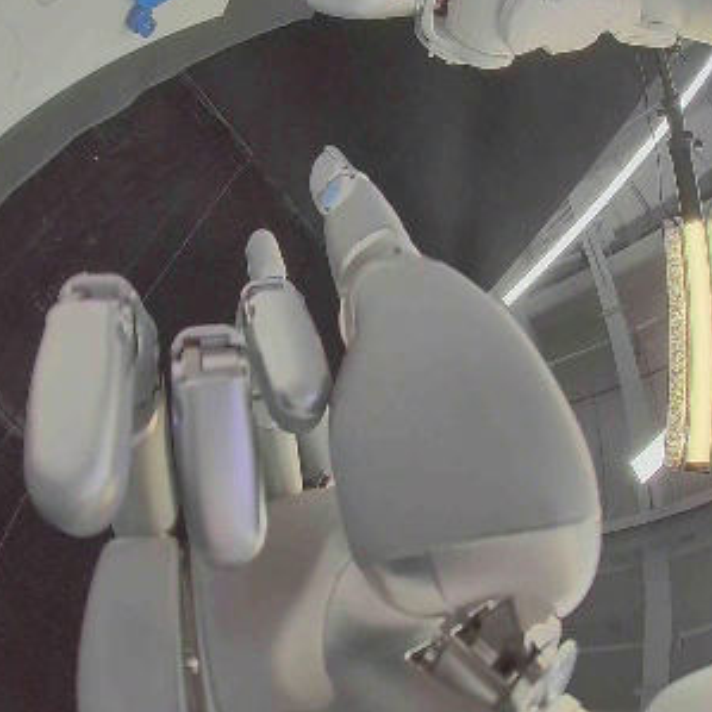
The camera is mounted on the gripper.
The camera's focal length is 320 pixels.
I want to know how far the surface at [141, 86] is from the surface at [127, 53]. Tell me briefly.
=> A string stretched from the surface at [141, 86] to the surface at [127, 53] would measure 7.2 cm.
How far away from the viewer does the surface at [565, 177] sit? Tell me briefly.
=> The surface at [565, 177] appears at a camera distance of 109.5 cm.
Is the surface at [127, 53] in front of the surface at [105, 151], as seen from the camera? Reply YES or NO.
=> YES.
